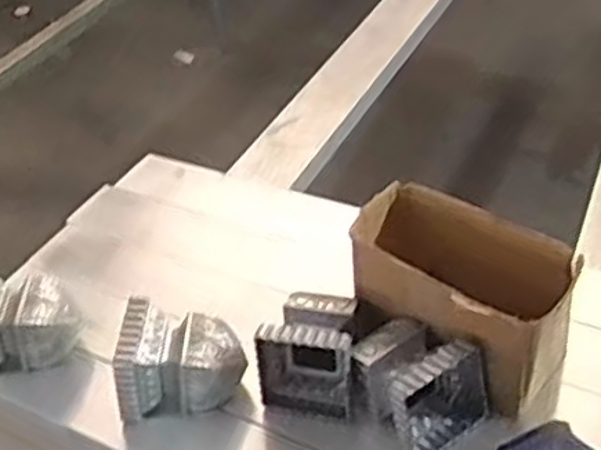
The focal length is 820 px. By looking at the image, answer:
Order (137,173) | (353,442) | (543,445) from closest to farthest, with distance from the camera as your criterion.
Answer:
(543,445), (353,442), (137,173)

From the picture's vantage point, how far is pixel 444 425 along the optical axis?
2.967ft

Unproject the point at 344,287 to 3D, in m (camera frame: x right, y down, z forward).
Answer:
(0.057, 0.082, 1.068)

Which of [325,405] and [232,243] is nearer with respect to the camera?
[325,405]

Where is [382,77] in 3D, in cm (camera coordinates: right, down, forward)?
(18.2, -32.8, 183.5)

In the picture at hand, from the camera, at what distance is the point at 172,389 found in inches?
37.19

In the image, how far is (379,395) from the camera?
0.908 m

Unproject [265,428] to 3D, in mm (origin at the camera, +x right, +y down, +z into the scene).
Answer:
(-39, 230, 927)

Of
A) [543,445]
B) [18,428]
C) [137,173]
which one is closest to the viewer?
[543,445]

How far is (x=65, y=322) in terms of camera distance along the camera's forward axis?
1.016 meters

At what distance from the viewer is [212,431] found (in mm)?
934

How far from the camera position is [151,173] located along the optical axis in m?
1.321

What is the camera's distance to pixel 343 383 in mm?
933

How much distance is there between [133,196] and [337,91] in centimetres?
67.0

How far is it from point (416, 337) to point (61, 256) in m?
0.560

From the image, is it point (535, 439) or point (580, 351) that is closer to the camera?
point (535, 439)

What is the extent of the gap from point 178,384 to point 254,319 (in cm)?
20.0

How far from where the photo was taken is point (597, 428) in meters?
0.857

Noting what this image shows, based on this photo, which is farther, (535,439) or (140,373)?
(140,373)

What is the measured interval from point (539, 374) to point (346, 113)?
0.959m

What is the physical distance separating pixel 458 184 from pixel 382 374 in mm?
2077

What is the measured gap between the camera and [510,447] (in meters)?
0.815

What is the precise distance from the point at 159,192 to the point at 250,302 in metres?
0.299
